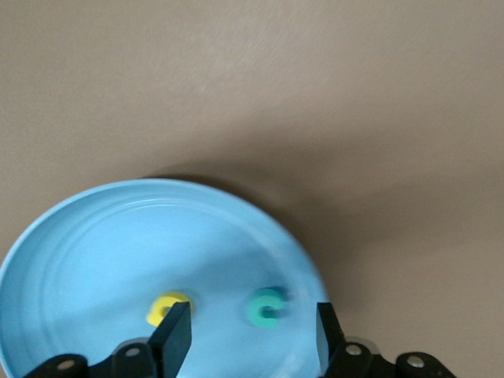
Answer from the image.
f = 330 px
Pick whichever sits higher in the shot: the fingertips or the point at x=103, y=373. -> the fingertips
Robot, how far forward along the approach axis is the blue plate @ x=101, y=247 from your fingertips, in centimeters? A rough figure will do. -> ~4 cm
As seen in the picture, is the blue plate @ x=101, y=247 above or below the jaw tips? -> above
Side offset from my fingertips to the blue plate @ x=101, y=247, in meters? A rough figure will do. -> 0.10 m to the left
